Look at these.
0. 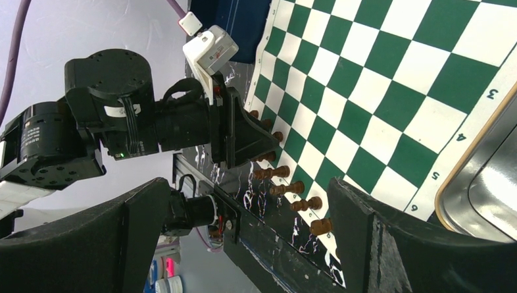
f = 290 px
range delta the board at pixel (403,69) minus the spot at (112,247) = 164 millimetres
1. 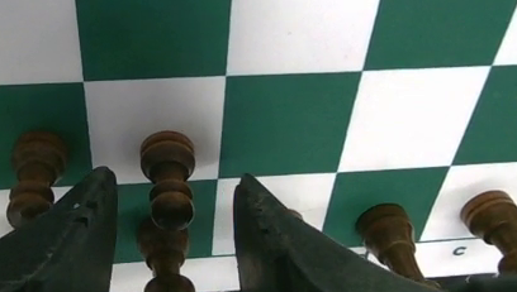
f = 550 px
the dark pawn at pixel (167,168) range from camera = 147 millimetres
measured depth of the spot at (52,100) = 136 millimetres
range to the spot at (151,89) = 141 millimetres
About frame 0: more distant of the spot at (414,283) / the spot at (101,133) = the spot at (101,133)
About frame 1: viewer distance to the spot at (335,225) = 191 millimetres
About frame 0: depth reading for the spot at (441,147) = 231 millimetres
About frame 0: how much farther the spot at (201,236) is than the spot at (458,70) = 493 millimetres
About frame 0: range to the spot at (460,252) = 51 millimetres
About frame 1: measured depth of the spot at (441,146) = 175 millimetres
